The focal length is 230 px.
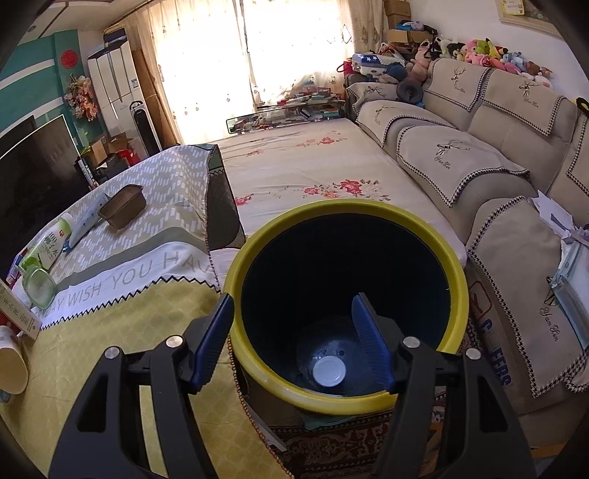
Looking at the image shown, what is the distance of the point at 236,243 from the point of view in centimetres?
56.8

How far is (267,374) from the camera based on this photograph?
0.475 feet

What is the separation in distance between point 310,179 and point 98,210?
1.113 m

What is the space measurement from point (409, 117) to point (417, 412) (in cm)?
156.0

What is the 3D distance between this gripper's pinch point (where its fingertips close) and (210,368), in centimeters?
6.4

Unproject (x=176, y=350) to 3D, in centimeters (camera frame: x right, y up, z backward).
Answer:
(-4.2, -3.9, -6.7)

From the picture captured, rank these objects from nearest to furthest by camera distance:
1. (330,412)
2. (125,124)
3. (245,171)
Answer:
(330,412)
(245,171)
(125,124)

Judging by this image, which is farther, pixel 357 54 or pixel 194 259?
pixel 357 54

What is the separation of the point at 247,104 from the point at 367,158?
1.722 metres

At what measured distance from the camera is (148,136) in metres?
1.833

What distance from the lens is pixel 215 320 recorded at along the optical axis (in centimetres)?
9.2

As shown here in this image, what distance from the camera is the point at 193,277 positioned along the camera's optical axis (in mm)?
179

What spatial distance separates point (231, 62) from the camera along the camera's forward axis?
1876 mm

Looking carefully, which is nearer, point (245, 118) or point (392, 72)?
point (392, 72)

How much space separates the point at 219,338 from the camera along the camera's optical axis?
0.091 metres

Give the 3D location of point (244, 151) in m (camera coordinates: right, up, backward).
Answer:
(-0.390, 0.745, -1.751)

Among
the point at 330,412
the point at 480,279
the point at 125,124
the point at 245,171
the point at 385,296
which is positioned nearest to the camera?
the point at 330,412

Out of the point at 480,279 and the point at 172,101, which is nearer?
the point at 480,279

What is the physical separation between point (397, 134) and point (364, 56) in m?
1.082

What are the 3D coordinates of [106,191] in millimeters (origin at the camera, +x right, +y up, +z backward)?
(-352, 94, -316)

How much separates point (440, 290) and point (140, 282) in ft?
0.945

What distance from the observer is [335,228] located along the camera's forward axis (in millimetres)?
282

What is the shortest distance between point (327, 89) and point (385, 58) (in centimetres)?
81.4

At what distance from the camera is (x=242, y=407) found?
0.120 meters

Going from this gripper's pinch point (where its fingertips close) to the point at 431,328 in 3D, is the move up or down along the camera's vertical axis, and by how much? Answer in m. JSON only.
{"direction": "down", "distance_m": 0.051}

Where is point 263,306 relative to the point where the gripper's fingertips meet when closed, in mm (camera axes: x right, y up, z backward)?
(-35, -41, -130)

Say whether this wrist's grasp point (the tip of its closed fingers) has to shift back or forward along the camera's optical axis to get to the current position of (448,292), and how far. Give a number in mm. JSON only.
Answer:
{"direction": "forward", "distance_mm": 46}
